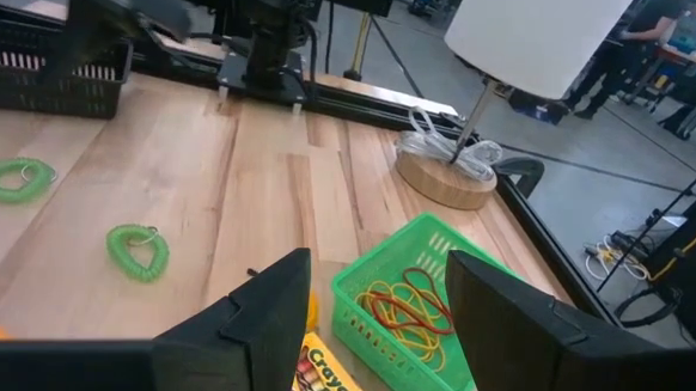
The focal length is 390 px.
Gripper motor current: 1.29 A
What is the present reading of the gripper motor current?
The gripper motor current is 1.29 A.
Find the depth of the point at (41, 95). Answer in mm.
Its depth is about 395 mm.
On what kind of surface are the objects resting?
A light wooden tabletop
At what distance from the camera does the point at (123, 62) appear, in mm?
486 mm, roughly.
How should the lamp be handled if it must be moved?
Grasp it by its base or stem and avoid pressing on the shade.
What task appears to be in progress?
Picking up or sorting small items
